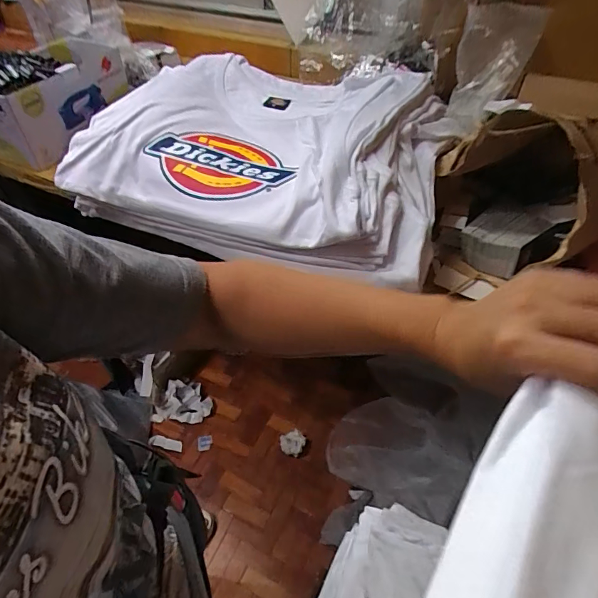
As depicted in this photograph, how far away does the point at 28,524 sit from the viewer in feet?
0.619

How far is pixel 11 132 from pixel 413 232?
0.686m

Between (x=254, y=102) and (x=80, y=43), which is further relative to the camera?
(x=80, y=43)

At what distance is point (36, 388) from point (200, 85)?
2.178ft

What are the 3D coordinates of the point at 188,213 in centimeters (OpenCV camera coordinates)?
(-15.4, -11.9, 58.7)

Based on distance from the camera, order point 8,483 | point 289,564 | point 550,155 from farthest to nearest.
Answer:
1. point 289,564
2. point 550,155
3. point 8,483

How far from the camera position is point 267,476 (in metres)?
1.252

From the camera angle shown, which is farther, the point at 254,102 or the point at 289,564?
the point at 289,564

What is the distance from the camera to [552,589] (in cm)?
14.3

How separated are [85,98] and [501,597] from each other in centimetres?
92.1

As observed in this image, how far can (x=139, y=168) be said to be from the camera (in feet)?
2.044

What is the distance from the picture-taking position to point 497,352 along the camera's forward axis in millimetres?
211

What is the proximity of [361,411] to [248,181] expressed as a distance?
69.1cm

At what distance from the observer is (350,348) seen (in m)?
0.310

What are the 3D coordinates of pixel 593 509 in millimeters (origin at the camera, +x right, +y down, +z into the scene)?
(112, 80, 160)

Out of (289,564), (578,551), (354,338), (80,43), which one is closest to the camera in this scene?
(578,551)

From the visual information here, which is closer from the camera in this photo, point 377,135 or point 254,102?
point 377,135

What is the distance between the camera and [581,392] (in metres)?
0.186

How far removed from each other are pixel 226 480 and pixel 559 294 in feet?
3.962

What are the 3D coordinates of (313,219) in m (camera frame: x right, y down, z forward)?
(0.018, -0.099, 0.522)

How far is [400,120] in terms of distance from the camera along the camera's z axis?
0.542m

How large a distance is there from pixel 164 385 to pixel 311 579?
2.311 ft

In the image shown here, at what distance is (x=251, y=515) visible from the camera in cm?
118.1
